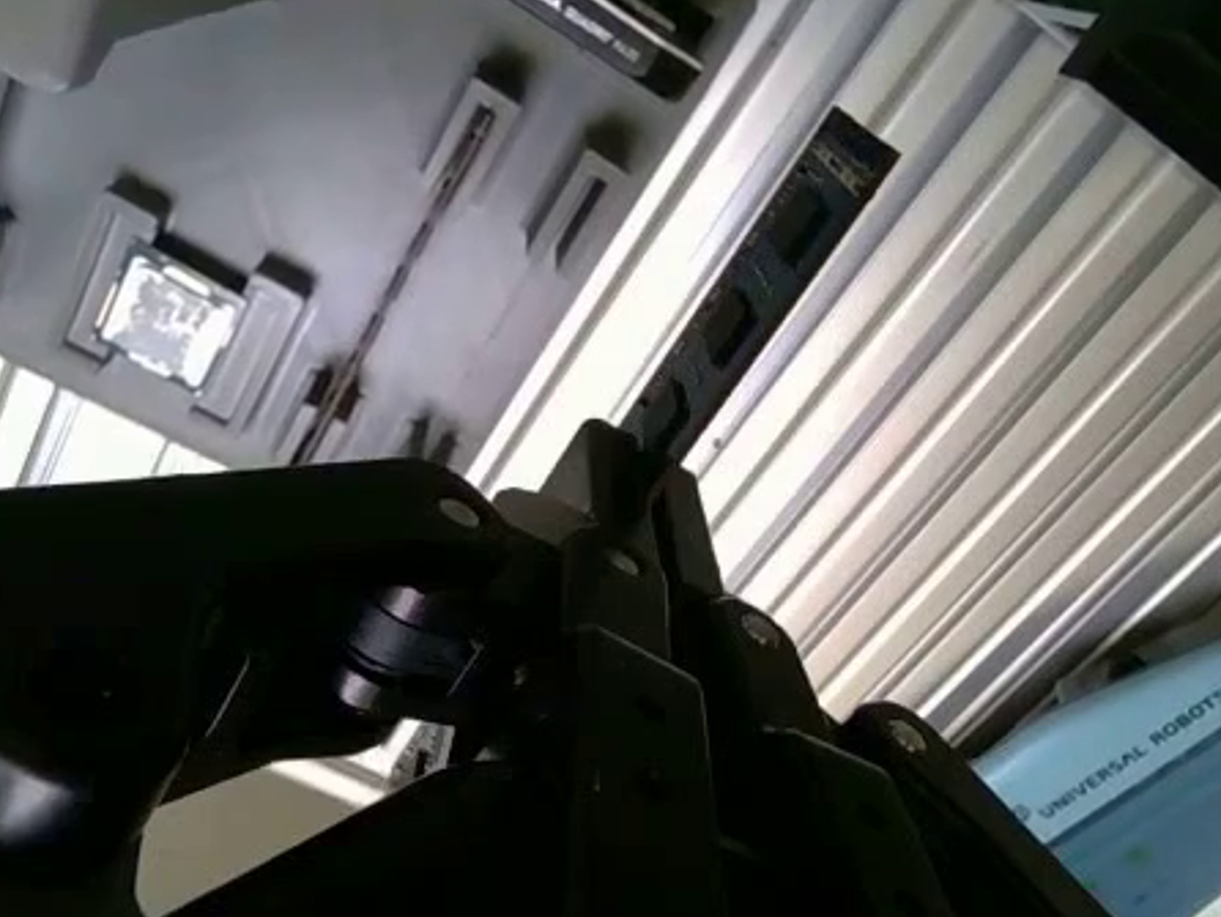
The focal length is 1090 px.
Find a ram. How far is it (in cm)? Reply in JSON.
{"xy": [762, 294], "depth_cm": 14.1}
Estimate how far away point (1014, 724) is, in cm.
43.6
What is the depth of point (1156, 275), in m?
0.342
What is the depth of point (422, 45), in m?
0.302
